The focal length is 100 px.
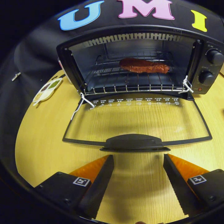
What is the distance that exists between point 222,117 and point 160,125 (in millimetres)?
178

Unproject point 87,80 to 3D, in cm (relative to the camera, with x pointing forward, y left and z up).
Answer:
(24.2, 6.7, 9.1)

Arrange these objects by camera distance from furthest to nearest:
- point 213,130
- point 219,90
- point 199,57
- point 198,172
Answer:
point 219,90 → point 213,130 → point 199,57 → point 198,172

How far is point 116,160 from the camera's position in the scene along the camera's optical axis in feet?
0.529

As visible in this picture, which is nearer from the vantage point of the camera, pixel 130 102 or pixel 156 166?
pixel 156 166

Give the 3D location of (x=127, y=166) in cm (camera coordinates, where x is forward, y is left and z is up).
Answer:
(14.9, -2.2, -10.6)

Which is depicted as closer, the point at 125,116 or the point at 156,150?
the point at 156,150

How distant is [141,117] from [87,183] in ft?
0.561

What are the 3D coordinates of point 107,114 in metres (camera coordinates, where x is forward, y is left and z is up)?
(0.231, 0.011, -0.007)

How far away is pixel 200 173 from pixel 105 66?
343 millimetres

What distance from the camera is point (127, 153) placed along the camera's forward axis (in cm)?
16.5

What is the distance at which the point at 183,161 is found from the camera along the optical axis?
92 mm

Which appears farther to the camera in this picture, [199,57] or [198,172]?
[199,57]

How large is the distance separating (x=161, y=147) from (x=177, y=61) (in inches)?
9.55

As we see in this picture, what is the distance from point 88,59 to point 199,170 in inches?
12.94

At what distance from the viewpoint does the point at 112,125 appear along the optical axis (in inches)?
8.23

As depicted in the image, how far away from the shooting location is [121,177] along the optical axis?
0.139 m

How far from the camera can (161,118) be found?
0.188m

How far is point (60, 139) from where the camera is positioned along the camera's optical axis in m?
0.224

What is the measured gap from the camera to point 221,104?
15.9cm

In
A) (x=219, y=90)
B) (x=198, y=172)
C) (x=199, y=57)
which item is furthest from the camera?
(x=219, y=90)

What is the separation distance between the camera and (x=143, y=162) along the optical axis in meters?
0.146

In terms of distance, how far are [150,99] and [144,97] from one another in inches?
0.65
